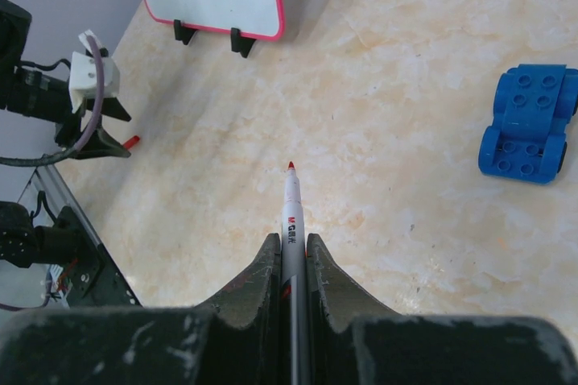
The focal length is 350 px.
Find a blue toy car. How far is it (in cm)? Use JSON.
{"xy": [523, 147], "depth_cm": 27.6}
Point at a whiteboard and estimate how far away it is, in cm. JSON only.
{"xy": [215, 14], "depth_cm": 49.1}
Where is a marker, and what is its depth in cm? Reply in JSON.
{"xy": [293, 263], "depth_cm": 10.6}
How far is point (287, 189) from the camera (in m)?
0.170
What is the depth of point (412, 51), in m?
0.368
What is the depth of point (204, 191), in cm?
48.5
